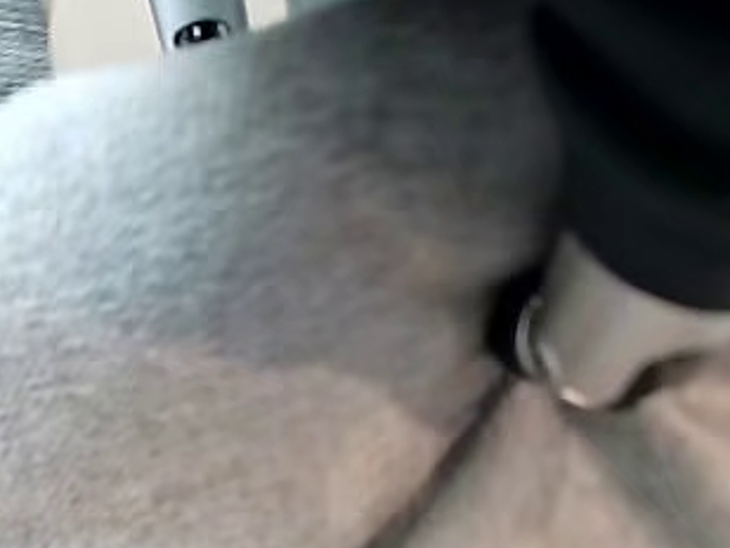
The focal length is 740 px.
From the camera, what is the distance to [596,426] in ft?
0.308

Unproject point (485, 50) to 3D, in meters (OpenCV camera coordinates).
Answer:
(0.014, -0.025, 0.081)

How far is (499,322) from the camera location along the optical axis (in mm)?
88

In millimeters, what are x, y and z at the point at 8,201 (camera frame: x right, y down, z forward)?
(-36, -8, 81)

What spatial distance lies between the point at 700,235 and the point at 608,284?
0.015m

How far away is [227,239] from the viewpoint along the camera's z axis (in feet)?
0.273

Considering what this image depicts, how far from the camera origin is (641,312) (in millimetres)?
80

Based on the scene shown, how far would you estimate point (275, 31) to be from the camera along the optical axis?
85 mm

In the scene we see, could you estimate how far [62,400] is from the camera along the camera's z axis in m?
0.081

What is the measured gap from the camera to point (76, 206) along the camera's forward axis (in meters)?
0.082

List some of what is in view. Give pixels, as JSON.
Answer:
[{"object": "cushion", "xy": [154, 388]}]

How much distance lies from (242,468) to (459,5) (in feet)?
0.185

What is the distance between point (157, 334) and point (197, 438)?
1.2 cm

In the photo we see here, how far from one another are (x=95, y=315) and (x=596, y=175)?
0.176 feet

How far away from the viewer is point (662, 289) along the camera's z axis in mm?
76
